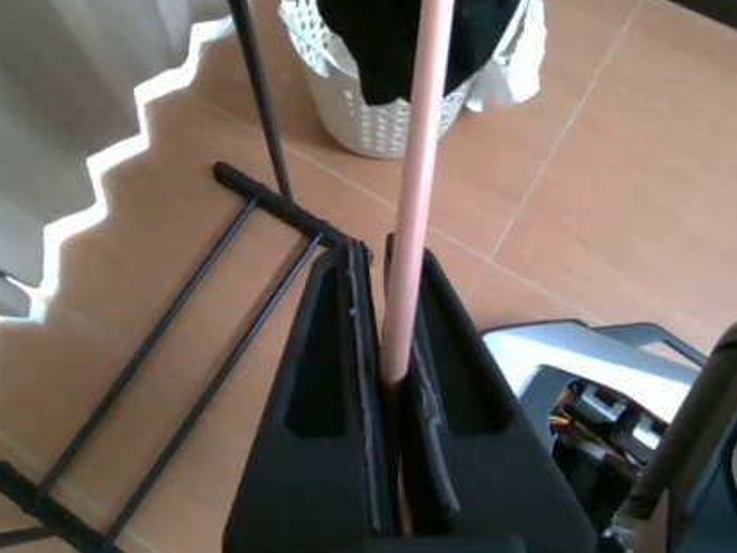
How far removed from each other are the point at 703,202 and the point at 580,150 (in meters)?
0.28

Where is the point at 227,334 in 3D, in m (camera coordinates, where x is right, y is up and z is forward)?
(-0.291, -0.119, 1.186)

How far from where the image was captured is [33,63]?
97.0 cm

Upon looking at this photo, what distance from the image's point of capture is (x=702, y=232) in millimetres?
1273

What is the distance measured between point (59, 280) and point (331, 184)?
2.047ft

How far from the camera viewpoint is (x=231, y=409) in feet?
3.75

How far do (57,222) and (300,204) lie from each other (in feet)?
1.75

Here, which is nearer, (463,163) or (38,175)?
(38,175)

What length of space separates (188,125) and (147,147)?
0.11 meters

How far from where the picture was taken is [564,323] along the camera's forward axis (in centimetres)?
96.3

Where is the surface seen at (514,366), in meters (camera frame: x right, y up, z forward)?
(0.226, -0.140, 0.920)

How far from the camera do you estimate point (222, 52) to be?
4.585 feet

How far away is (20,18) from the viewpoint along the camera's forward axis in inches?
35.03

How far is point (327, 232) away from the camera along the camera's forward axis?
4.007 ft

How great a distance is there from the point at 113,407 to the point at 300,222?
21.18 inches

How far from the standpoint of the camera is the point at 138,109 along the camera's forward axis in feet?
4.17

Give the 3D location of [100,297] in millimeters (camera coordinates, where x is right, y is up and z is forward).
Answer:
(-570, -43, 1203)

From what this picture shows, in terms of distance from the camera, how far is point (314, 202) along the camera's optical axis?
1.27m

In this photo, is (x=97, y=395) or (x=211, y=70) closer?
(x=97, y=395)

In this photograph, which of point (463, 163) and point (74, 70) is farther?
point (463, 163)

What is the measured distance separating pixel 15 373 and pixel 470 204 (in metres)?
1.02
